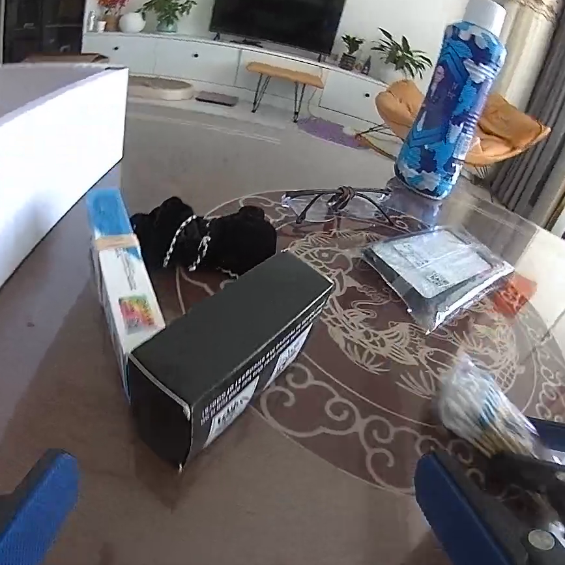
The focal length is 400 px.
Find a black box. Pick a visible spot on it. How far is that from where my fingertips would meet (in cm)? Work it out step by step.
Where the fingertips would meet: pixel (244, 442), depth ≈ 13.1 cm
Black box: pixel (227, 355), depth ≈ 15.0 cm
Ahead = object depth − fingertip depth = 15.0 − 13.1 = 1.9 cm
Right of the fingertips ≈ -0.6 cm
Down from the fingertips ≈ -2.8 cm
Straight-line distance = √(ahead² + right² + down²) = √(1.9² + (-0.6)² + (-2.8)²) = 3.4 cm
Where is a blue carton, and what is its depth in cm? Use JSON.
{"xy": [123, 283], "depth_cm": 18.7}
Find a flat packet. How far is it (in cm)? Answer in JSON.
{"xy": [439, 270], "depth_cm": 32.3}
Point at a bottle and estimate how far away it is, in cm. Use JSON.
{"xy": [446, 106], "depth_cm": 38.9}
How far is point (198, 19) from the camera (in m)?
2.190
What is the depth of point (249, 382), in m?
0.169
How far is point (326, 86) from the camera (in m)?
2.298
